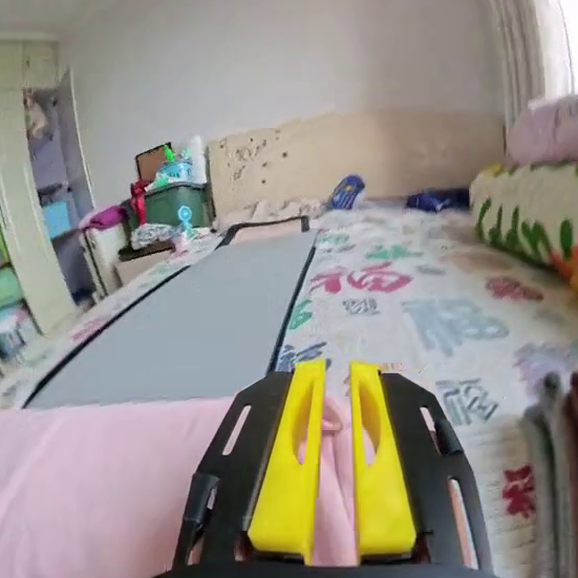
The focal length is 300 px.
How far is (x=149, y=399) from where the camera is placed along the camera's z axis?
0.37 m

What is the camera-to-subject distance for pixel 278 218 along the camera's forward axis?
6.503 ft

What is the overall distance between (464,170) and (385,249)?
1.69m

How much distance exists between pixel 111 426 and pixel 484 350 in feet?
1.74

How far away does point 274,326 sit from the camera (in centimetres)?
54.4

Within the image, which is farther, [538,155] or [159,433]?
[538,155]

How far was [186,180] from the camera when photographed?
233.1 centimetres

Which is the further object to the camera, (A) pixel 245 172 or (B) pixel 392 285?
(A) pixel 245 172

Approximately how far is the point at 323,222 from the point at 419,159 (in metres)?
1.08

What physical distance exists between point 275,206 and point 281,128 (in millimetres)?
694

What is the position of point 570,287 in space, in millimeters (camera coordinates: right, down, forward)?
(683, -55, 533)

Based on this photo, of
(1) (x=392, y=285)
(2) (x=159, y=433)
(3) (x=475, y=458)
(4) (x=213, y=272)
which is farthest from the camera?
(4) (x=213, y=272)

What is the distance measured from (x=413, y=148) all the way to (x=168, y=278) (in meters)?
1.98

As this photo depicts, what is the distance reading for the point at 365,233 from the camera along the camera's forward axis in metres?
1.26

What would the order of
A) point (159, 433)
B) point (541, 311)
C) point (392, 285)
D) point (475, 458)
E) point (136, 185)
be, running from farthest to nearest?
point (136, 185), point (392, 285), point (541, 311), point (159, 433), point (475, 458)

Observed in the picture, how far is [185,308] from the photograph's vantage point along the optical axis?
74.3 centimetres

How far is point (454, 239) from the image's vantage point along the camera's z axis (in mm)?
1013

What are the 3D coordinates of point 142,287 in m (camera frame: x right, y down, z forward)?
(-0.614, -0.031, 1.201)

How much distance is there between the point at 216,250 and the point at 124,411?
1.21m

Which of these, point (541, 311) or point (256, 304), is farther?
point (256, 304)

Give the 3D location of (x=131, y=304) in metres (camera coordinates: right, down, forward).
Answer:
(-0.517, 0.027, 0.927)

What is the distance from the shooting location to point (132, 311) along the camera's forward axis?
2.777 ft

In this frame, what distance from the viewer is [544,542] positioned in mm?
112
